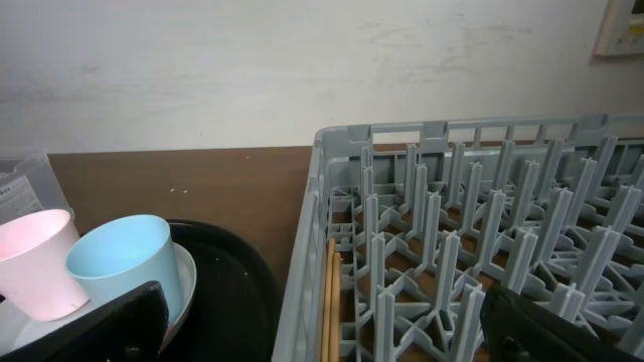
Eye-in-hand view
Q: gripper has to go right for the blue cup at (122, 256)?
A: no
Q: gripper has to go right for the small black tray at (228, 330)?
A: no
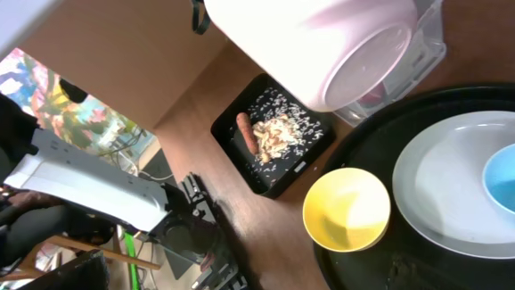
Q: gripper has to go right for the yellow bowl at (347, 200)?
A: yes
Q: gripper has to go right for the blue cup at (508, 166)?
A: yes
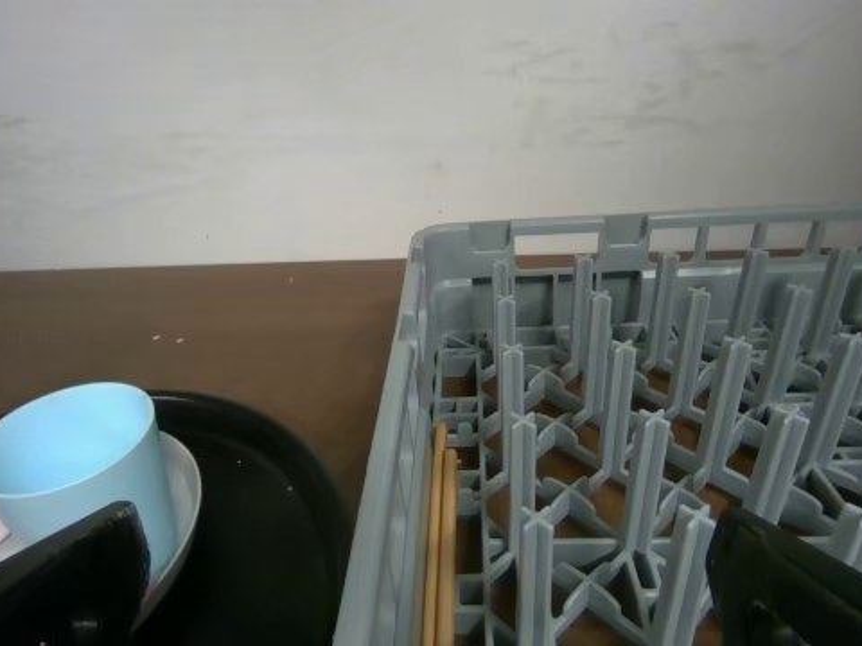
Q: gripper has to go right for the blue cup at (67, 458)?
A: no
